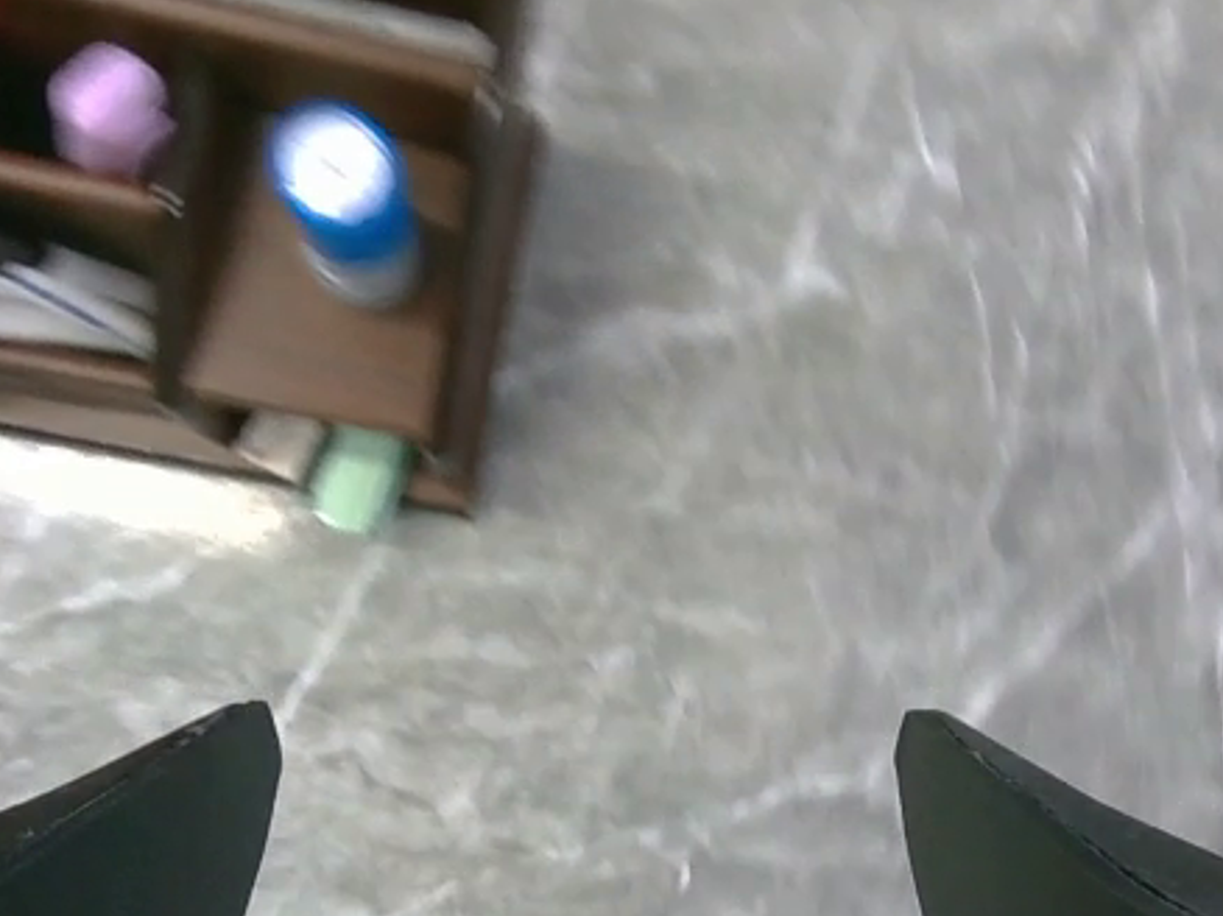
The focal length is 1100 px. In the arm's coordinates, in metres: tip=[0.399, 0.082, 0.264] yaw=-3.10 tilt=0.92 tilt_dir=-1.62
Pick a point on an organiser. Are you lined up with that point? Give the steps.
Organiser: at (252, 339)
Going straight down, the gripper lands at: (533, 677)
Gap right in the image ≈ -0.080 m
Gap up in the image ≈ 0.097 m
Image right, in the arm's axes = (cos(yaw), sin(yaw)) = (cos(-3.10), sin(-3.10)) = (-0.999, -0.042)
Image up, in the arm's axes = (-sin(yaw), cos(yaw)) = (0.042, -0.999)
Move = gap right * image right + gap up * image up = -0.080 * (-0.999, -0.042) + 0.097 * (0.042, -0.999) = (0.084, -0.094) m
Goal = tip + move = (0.399, 0.082) + (0.084, -0.094) = (0.483, -0.012) m
Length of the move = sqrt(0.084^2 + (-0.094)^2) = 0.126 m
Lined up (within 0.02 m)? 0.126 >= 0.02, so no
